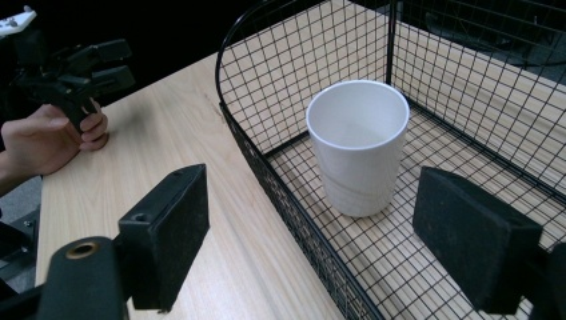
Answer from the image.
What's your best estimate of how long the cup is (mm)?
approx. 114 mm
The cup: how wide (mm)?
approx. 64 mm
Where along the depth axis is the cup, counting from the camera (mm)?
approx. 253 mm
